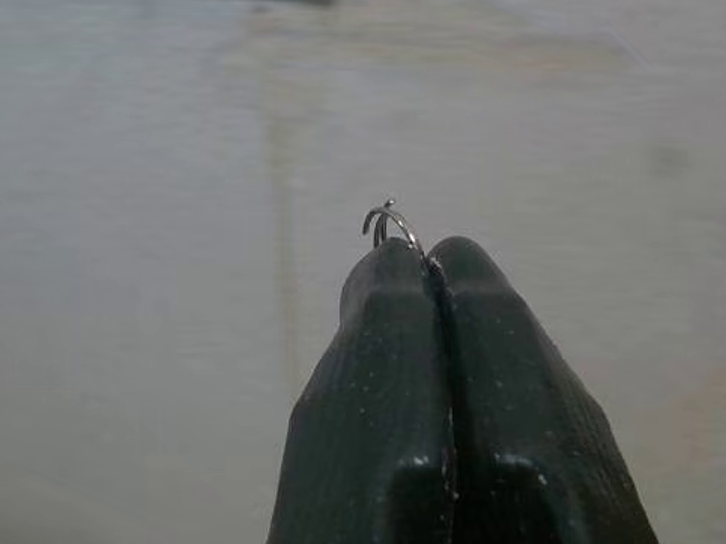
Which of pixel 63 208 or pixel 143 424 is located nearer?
pixel 63 208

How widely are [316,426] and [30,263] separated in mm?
365

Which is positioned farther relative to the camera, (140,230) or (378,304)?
(140,230)

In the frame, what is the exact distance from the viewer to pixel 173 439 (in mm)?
423

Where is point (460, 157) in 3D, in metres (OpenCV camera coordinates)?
(0.046, -0.055, 0.285)

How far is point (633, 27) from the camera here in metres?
0.243

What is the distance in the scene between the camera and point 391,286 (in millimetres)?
77

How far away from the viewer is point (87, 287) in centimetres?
37.1

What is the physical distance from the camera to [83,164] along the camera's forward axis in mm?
327

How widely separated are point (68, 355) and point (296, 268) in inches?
7.11

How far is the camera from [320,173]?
0.304m

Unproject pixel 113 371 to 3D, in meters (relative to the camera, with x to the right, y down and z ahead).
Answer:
(-0.162, 0.064, 0.403)

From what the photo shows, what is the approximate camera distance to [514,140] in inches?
10.86

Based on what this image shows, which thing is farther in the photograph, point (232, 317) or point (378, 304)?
point (232, 317)

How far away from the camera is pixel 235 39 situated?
0.906ft

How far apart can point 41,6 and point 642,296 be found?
0.322m

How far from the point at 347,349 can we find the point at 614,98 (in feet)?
0.768

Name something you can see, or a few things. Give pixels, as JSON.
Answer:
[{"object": "thin metal ring", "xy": [391, 223]}]
